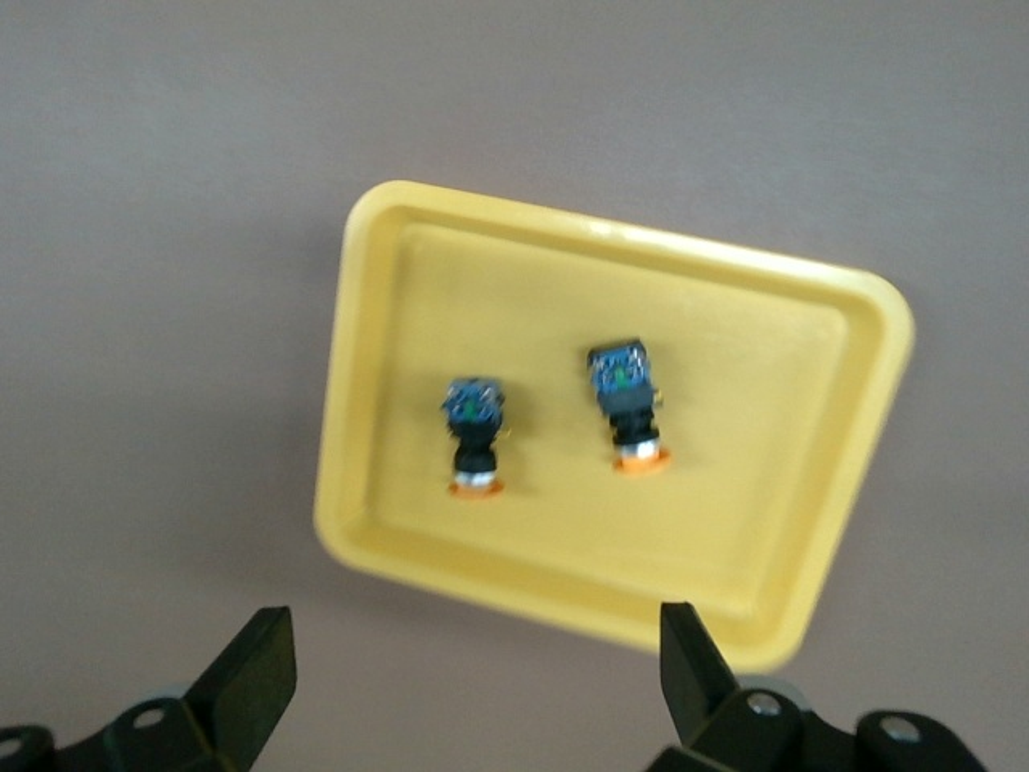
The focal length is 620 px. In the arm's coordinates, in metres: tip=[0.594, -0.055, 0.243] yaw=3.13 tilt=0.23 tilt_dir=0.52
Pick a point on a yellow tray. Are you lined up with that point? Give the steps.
Yellow tray: at (780, 353)
Spot straight below the gripper: (576, 389)
Error right in the image ~ 0.125 m
Error up in the image ~ 0.027 m
Image right, in the arm's axes = (cos(yaw), sin(yaw)) = (cos(3.13), sin(3.13)) = (-1.000, 0.012)
Image up, in the arm's axes = (-sin(yaw), cos(yaw)) = (-0.012, -1.000)
Move = error right * image right + error up * image up = 0.125 * (-1.000, 0.012) + 0.027 * (-0.012, -1.000) = (-0.125, -0.025) m
Goal = tip + move = (0.594, -0.055) + (-0.125, -0.025) = (0.469, -0.080) m
Length of the move = sqrt((-0.125)**2 + (-0.025)**2) = 0.127 m
Lined up (within 0.02 m)? 0.127 >= 0.02, so no
